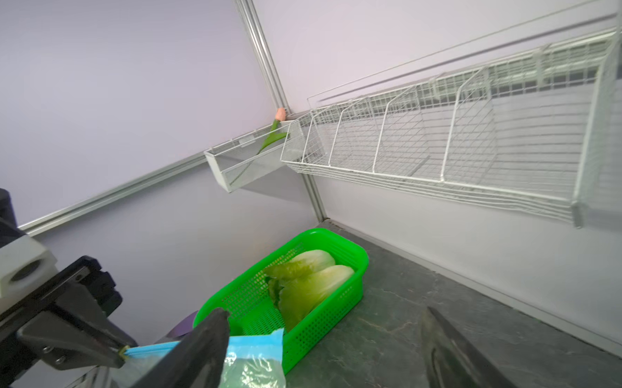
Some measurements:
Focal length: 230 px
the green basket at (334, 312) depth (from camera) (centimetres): 48.6
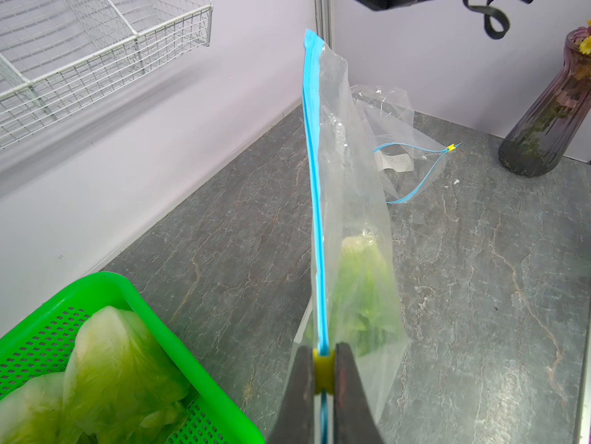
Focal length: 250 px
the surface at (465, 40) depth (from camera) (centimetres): 53.1
